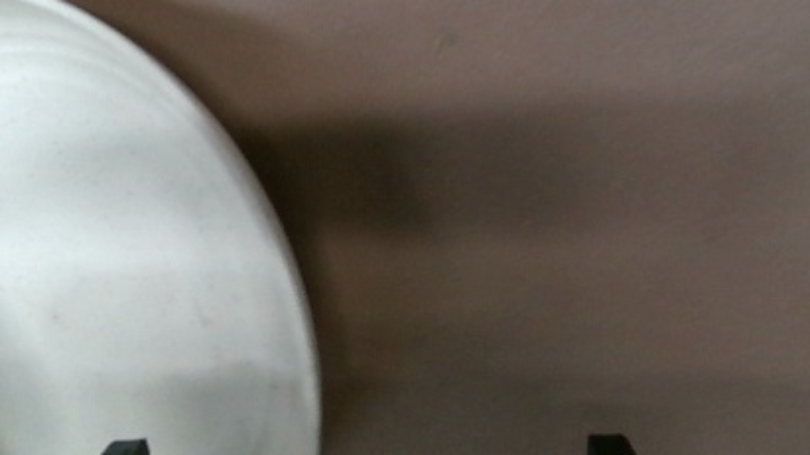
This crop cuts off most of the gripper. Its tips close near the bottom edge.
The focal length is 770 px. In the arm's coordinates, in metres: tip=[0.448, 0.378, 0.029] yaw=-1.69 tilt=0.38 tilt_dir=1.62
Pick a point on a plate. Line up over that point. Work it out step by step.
Plate: at (32, 233)
Spot straight below the gripper: (423, 390)
Error right in the image ~ -0.121 m
Error up in the image ~ 0.033 m
Image right, in the arm's axes = (cos(yaw), sin(yaw)) = (cos(-1.69), sin(-1.69)) = (-0.119, -0.993)
Image up, in the arm's axes = (-sin(yaw), cos(yaw)) = (0.993, -0.119)
Move = error right * image right + error up * image up = -0.121 * (-0.119, -0.993) + 0.033 * (0.993, -0.119) = (0.047, 0.116) m
New position = tip + move = (0.448, 0.378) + (0.047, 0.116) = (0.495, 0.494) m
Distance to move = sqrt(0.047**2 + 0.116**2) = 0.125 m
Lined up to begin with (within 0.02 m)? 0.125 >= 0.02, so no
